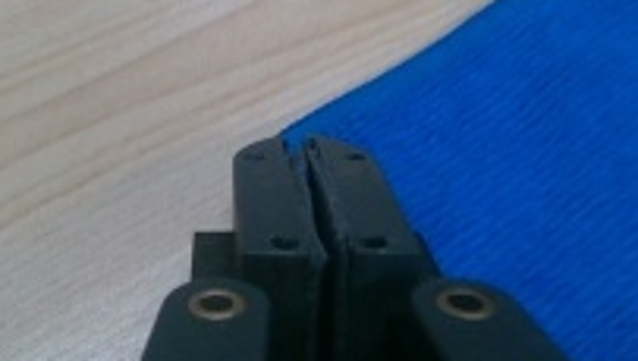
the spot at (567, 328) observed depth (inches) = 4
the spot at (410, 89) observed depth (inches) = 5
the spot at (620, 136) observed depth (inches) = 5
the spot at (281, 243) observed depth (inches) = 3
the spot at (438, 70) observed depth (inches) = 5
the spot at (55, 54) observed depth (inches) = 5
